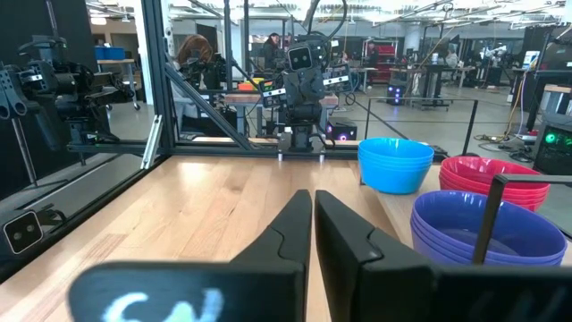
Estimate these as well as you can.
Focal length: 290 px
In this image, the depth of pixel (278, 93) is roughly 62 centimetres.
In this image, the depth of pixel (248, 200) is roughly 55 centimetres.
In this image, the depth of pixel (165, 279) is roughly 3 centimetres.
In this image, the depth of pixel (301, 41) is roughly 60 centimetres.
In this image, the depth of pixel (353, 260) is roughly 7 centimetres.
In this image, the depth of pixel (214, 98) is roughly 209 centimetres.
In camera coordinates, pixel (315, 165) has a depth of 73 centimetres.
